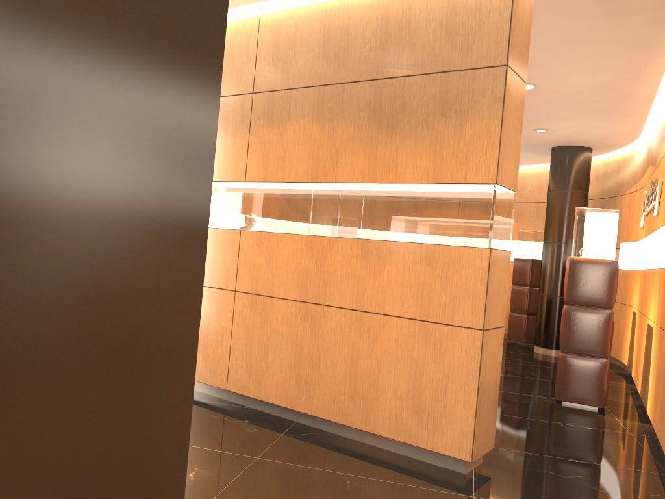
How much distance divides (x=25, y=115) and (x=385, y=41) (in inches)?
151

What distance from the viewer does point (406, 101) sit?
3.99 meters

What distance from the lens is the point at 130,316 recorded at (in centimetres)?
71

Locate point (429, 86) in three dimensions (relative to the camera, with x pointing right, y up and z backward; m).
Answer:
(0.66, 1.11, -3.90)

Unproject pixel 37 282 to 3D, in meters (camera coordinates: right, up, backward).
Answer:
(-0.31, -0.03, -0.61)

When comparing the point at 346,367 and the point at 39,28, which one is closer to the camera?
the point at 39,28

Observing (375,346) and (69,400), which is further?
(375,346)

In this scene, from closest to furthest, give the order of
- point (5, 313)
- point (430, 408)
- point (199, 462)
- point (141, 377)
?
point (5, 313)
point (141, 377)
point (199, 462)
point (430, 408)

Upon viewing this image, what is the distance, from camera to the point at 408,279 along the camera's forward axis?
12.8 ft

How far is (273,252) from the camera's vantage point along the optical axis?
461 centimetres

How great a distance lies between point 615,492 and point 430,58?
9.94 feet

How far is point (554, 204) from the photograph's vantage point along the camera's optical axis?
9129mm

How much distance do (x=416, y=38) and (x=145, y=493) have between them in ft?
12.4

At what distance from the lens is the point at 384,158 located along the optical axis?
407cm

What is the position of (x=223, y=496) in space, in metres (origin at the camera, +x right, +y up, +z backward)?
(-0.58, -1.31, -3.05)

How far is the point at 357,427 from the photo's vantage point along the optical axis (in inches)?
161

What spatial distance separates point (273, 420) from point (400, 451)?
1.06 meters

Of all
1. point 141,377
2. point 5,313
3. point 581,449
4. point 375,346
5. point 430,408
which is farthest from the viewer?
point 581,449

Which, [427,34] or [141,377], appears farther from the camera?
[427,34]

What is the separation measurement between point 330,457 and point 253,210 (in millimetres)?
2048

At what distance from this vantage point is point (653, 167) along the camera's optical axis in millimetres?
6825

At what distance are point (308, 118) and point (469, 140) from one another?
53.1 inches

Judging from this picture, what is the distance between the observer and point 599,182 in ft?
31.8
